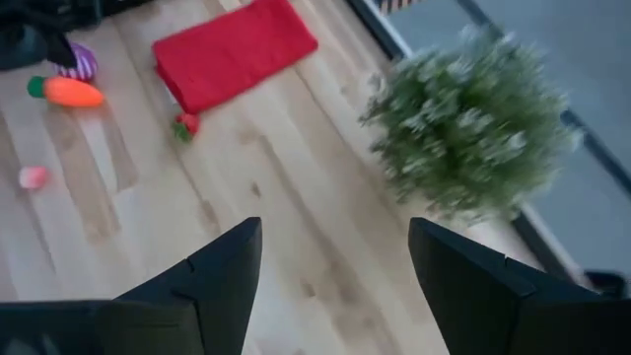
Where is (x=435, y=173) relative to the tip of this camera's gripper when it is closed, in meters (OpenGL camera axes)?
(0.099, 0.023, -0.178)

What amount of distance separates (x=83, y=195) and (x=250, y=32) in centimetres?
33.6

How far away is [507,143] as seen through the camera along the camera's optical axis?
0.836ft

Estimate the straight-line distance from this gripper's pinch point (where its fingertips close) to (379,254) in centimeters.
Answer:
32.7

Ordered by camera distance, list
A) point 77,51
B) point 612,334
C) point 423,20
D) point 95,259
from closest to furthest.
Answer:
1. point 612,334
2. point 95,259
3. point 77,51
4. point 423,20

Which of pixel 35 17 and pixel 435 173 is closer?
pixel 435 173

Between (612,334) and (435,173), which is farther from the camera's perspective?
(435,173)

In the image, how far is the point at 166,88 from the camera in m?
0.474

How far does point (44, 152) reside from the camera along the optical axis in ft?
1.422

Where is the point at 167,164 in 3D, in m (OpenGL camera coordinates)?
(-0.199, 0.019, -0.438)

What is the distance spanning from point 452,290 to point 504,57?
0.849ft

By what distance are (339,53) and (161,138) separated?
0.979ft

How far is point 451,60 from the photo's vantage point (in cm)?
27.5

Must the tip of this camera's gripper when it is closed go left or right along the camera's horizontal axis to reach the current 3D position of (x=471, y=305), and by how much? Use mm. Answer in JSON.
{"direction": "right", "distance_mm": 26}

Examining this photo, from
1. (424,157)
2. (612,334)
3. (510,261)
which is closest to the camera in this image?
(612,334)

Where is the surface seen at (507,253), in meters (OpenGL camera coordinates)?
(0.260, -0.101, -0.426)

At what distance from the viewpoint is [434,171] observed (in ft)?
0.938

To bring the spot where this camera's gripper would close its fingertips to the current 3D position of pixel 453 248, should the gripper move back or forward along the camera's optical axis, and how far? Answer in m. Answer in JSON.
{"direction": "back", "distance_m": 0.028}

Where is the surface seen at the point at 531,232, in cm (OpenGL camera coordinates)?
(29.3, -7.2, -42.5)

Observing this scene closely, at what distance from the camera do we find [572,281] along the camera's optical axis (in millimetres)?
407

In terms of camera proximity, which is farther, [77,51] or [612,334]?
[77,51]

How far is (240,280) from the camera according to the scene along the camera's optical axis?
80 millimetres

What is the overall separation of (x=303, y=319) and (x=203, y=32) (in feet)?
1.445

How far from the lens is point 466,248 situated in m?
0.081

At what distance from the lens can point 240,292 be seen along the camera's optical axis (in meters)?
0.080

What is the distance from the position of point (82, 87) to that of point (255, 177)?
265 millimetres

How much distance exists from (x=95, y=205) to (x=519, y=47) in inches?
19.76
